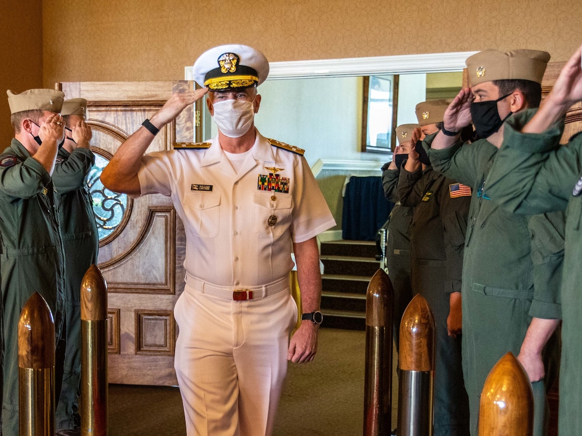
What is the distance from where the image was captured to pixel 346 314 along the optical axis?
6433mm

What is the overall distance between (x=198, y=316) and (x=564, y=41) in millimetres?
2814

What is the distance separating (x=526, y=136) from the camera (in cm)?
141

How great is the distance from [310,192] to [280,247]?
0.24 meters

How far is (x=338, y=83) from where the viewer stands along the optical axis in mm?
8682

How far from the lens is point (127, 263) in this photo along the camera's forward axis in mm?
4162

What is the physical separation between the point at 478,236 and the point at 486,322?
0.28m

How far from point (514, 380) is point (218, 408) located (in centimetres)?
151

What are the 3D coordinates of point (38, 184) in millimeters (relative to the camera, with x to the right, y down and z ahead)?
(-1003, -135, 2548)

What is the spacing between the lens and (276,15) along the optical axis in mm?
4204

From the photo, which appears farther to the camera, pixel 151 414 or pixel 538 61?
pixel 151 414

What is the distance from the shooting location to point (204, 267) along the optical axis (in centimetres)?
203

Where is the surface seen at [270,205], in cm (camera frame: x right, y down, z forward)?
(-7, -4, 207)

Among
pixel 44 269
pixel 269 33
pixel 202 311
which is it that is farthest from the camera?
pixel 269 33

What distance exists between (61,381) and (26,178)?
1.04 meters

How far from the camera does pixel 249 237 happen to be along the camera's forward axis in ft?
6.67

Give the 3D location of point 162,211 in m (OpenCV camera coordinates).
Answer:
(-0.82, -0.04, 4.12)

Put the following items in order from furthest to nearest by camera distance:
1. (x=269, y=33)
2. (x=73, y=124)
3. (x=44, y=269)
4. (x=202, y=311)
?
(x=269, y=33), (x=73, y=124), (x=44, y=269), (x=202, y=311)

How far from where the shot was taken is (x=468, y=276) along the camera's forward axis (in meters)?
2.11

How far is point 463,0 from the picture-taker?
3852mm

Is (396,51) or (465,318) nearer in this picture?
(465,318)

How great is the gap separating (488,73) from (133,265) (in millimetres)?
2723

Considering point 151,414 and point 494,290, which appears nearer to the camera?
point 494,290
